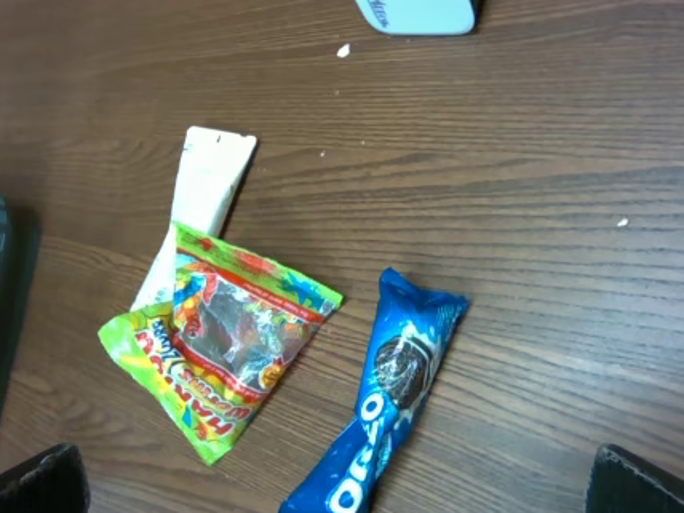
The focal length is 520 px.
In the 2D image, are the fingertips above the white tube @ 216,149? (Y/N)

N.

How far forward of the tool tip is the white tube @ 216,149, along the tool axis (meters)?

Something like 0.406 m.

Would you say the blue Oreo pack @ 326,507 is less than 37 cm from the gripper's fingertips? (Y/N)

Y.

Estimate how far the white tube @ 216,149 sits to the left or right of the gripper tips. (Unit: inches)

Close to 4.3 in to the left.

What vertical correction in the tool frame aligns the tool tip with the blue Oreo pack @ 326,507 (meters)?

Move the gripper 0.196 m down.

